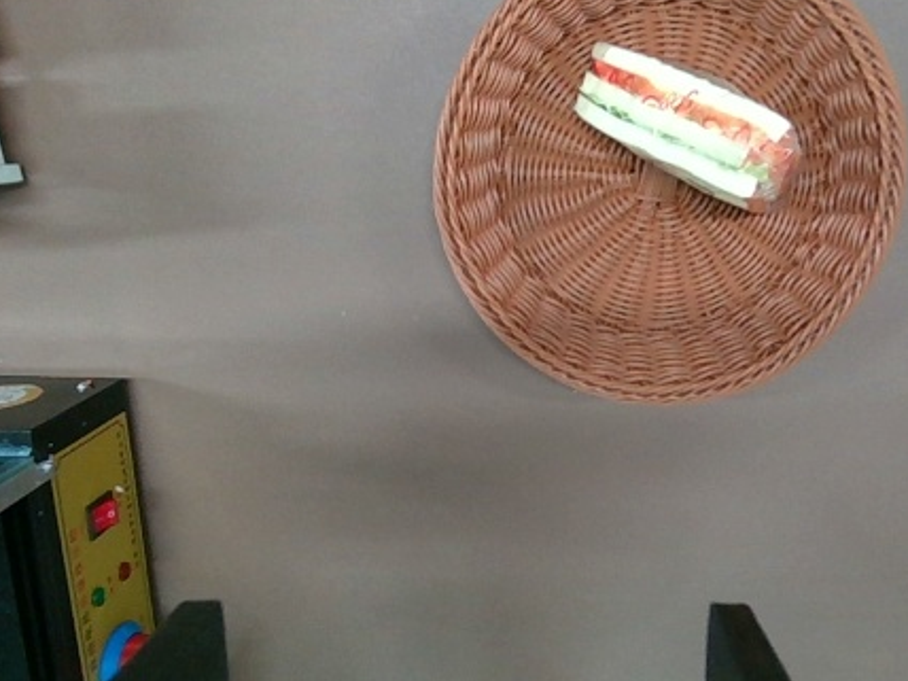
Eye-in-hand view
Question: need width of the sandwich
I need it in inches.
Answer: 2 inches.

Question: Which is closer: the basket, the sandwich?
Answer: The sandwich.

